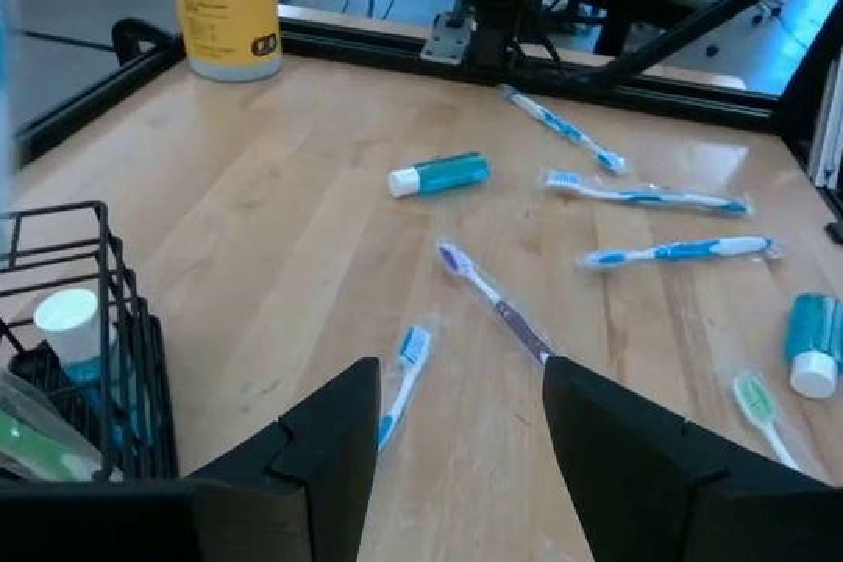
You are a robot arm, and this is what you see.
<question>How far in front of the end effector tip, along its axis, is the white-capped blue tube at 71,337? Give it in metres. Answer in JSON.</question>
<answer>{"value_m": 0.077}</answer>
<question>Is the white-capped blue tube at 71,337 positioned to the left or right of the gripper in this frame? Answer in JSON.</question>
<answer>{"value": "left"}</answer>
